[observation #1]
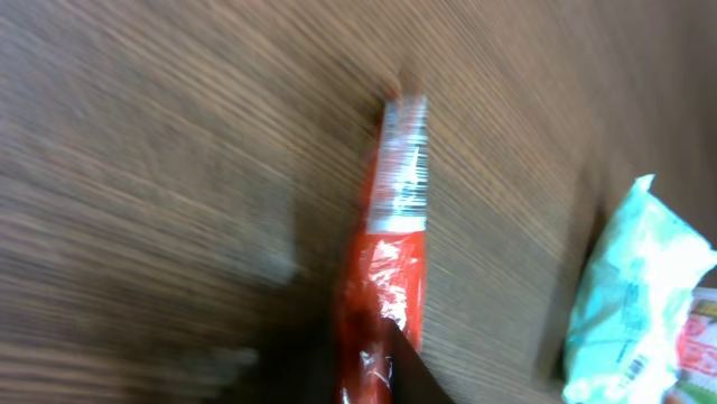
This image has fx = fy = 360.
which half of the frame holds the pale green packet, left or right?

right

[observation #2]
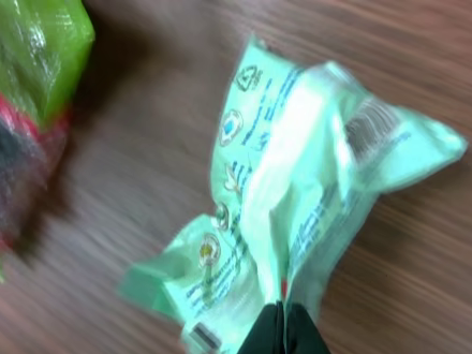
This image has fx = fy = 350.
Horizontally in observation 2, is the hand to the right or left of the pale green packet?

left

